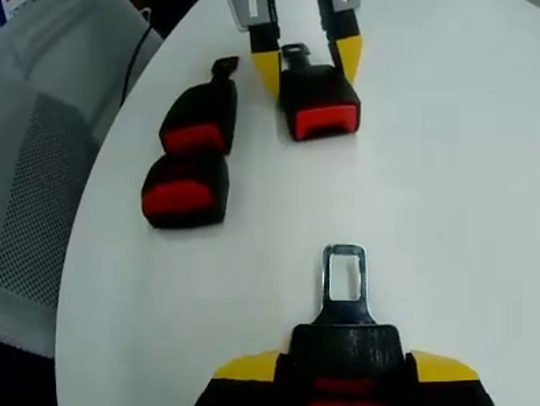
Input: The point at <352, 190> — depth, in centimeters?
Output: Roughly 19 centimeters.
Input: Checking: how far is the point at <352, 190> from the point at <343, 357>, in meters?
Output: Roughly 0.11 meters.
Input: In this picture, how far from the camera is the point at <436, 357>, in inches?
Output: Roughly 3 inches.
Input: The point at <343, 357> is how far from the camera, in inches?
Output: Roughly 4 inches.
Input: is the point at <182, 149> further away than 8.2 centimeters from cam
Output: Yes.
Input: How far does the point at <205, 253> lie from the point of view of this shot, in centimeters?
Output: Roughly 17 centimeters.
